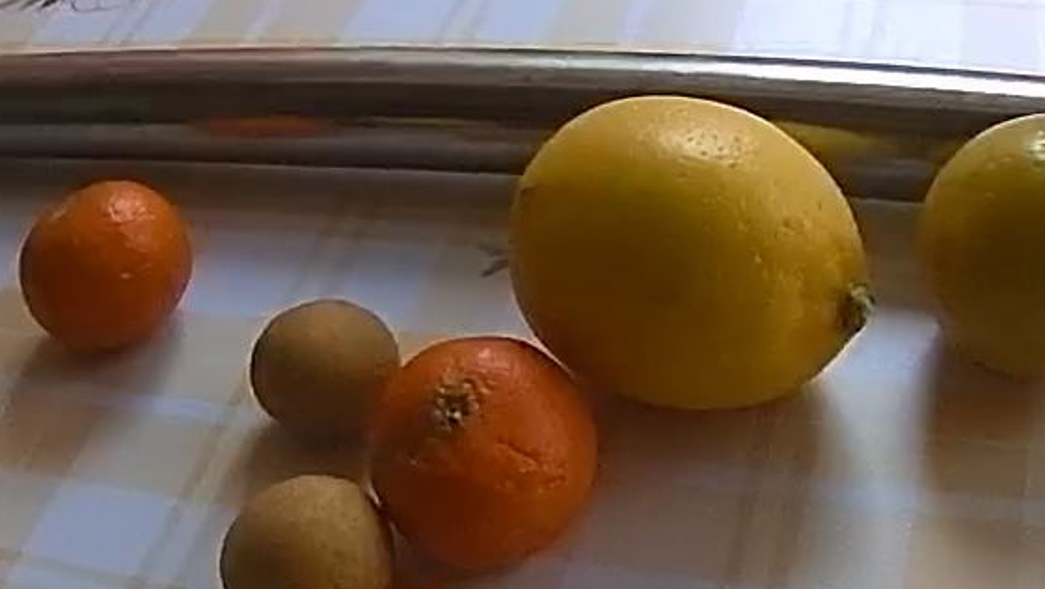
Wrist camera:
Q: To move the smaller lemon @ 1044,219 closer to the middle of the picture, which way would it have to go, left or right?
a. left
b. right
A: a
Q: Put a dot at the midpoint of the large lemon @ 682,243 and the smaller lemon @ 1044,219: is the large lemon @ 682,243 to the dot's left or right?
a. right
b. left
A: b
